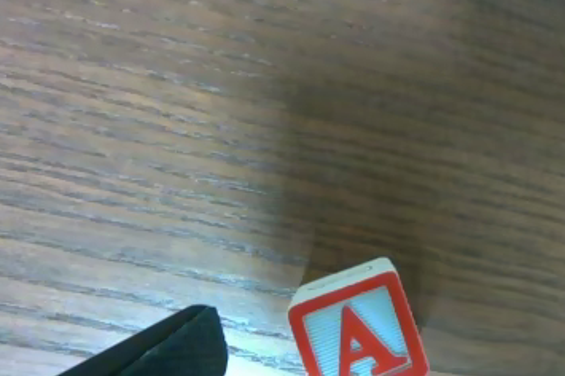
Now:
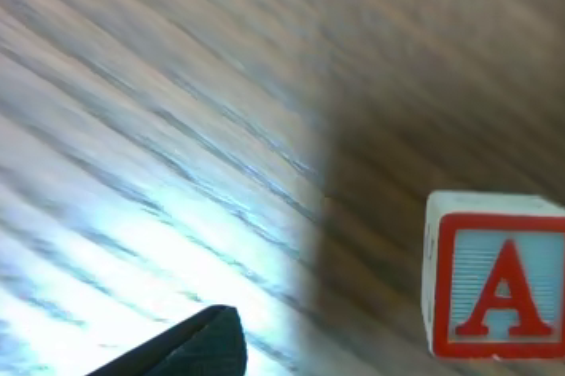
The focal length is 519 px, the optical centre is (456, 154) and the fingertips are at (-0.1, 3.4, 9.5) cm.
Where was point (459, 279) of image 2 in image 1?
[320, 350]
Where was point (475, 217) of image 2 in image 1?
[312, 302]
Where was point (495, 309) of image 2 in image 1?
[356, 361]
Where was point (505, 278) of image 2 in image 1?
[353, 335]
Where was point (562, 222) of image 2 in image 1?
[380, 278]
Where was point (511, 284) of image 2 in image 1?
[360, 338]
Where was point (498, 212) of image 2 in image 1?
[330, 290]
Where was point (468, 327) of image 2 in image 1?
out of view
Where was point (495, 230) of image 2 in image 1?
[332, 304]
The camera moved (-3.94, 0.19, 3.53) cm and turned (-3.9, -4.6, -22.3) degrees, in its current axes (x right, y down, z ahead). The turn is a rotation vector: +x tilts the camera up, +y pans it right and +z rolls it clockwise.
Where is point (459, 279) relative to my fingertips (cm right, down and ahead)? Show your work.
Match in image 1: (320, 350)
Lens distortion: small
With the camera's turn undone = (320, 350) rotated by (3.9, 4.6, 22.3) degrees = (310, 252)
Disparity in x = 310 − 459 = -149 px
Pixels from centre = 310 − 456 = -146 px
Depth = (focal length × move right − pixels from centre × move ahead) ÷ disparity = (519 × (-3.94) − (-146) × 3.53) ÷ (-149) = (-2044.86 − (-515.38)) ÷ (-149) = -1529.48 ÷ (-149) = 10.3 cm
Right of the camera = (x − centre x) × depth ÷ focal length = (459 − 456) × 10.3 ÷ 519 = 0.1 cm
Down from the camera = (y − centre y) × depth ÷ focal length = (279 − 154) × 10.3 ÷ 519 = 2.5 cm
Offset = (right, down, depth) − fingertips = (0.1, 2.5, 10.3) − (-0.1, 3.4, 9.5) = (0.2, -0.9, 0.8) cm
Would the fingertips close on that exact spot? maybe
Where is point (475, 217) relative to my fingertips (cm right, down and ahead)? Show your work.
Match in image 1: (312, 302)
Lens distortion: small
With the camera's turn undone = (312, 302) rotated by (3.9, 4.6, 22.3) degrees = (320, 207)
Disparity in x = 320 − 475 = -155 px
Pixels from centre = 320 − 456 = -136 px
Depth = (focal length × move right − pixels from centre × move ahead) ÷ disparity = (519 × (-3.94) − (-136) × 3.53) ÷ (-155) = (-2044.86 − (-480.08)) ÷ (-155) = -1564.78 ÷ (-155) = 10.1 cm
Right of the camera = (x − centre x) × depth ÷ focal length = (475 − 456) × 10.1 ÷ 519 = 0.4 cm
Down from the camera = (y − centre y) × depth ÷ focal length = (217 − 154) × 10.1 ÷ 519 = 1.2 cm
Offset = (right, down, depth) − fingertips = (0.4, 1.2, 10.1) − (-0.1, 3.4, 9.5) = (0.5, -2.2, 0.6) cm
Would the fingertips close on that exact spot? maybe
